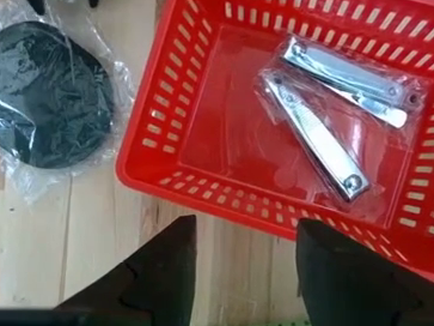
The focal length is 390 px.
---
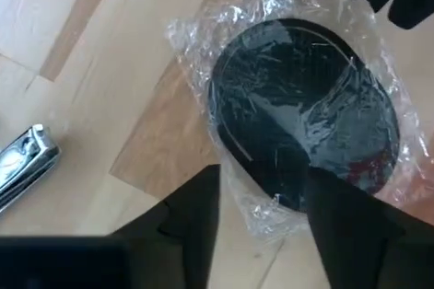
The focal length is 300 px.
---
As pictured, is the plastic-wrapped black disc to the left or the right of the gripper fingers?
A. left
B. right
B. right
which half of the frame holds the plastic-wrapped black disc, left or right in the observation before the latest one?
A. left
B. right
A. left
